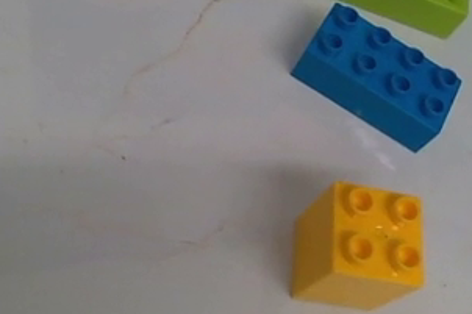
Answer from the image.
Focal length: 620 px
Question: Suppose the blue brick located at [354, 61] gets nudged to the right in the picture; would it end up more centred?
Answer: No

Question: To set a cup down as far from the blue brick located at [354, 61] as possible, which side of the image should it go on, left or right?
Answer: Left

